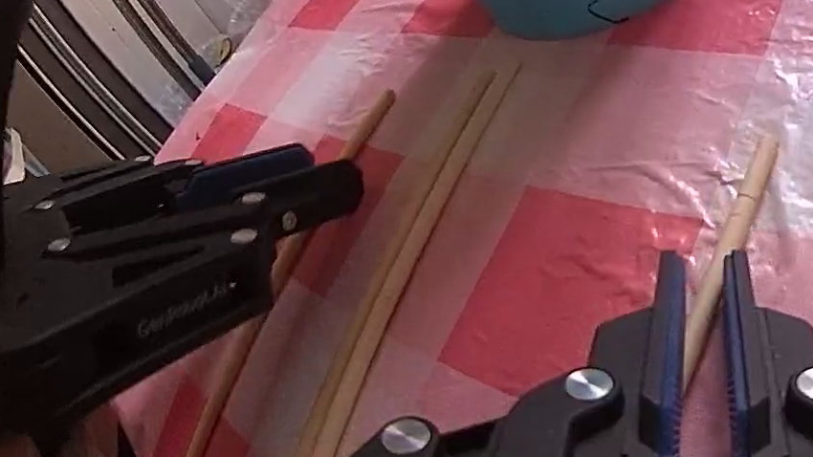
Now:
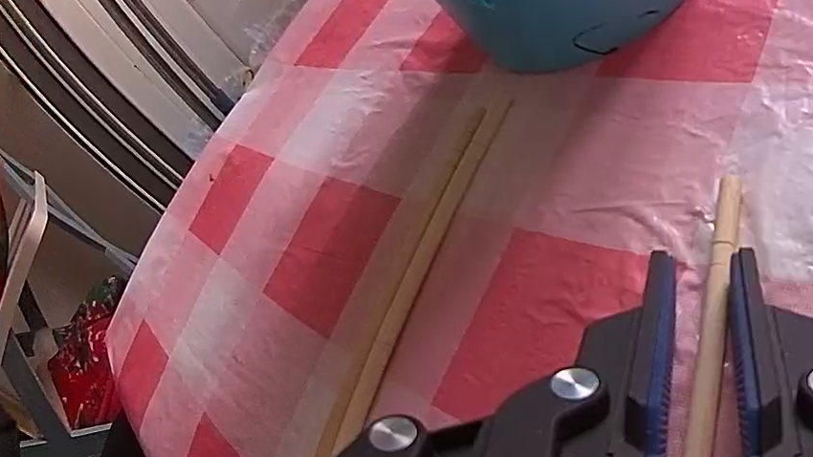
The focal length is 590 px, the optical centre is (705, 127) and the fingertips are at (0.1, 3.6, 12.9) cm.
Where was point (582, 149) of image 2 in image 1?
[595, 113]
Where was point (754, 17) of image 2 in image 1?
out of view
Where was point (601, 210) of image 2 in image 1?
[616, 169]
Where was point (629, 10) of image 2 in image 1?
out of view
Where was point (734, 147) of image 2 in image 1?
[748, 114]
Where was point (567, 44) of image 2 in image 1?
[582, 10]
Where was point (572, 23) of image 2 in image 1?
out of view
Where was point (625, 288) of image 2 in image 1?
[643, 243]
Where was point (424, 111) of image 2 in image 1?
[428, 73]
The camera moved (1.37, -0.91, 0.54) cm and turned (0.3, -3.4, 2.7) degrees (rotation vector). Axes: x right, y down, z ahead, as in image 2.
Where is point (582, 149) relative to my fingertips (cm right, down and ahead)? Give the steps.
Same point in image 1: (595, 113)
Lens distortion: small
Without the rotation = (595, 113) rotated by (-0.3, 3.4, -2.7) degrees = (630, 121)
Shift in x = 630 - 582 = 48 px
Pixels from centre = 630 - 705 = -75 px
Depth = (focal length * move right - pixels from centre * move ahead) / shift = (590 * 1.37 - (-75) * 0.54) / 48 = (808.3 - (-40.5)) / 48 = 848.8 / 48 = 17.7 cm
Right of the camera = (x - centre x) * depth / focal length = (582 - 705) * 17.7 / 590 = -3.7 cm
Down from the camera = (y - centre y) * depth / focal length = (149 - 127) * 17.7 / 590 = 0.7 cm
Offset = (right, down, depth) - fingertips = (-3.7, 0.7, 17.7) - (0.1, 3.6, 12.9) = (-3.8, -2.9, 4.8) cm
Between the fingers? no
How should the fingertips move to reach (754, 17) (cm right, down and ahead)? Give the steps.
Same point in image 1: out of view, so can't triangulate
Depth ~ 18.6 cm
Right of the camera = (x - centre x) * depth / focal length = (754 - 705) * 18.6 / 590 = 1.5 cm
Down from the camera = (y - centre y) * depth / focal length = (17 - 127) * 18.6 / 590 = -3.5 cm
Offset = (right, down, depth) - fingertips = (1.5, -3.5, 18.6) - (0.1, 3.6, 12.9) = (1.4, -7.1, 5.7) cm
Between the fingers? no
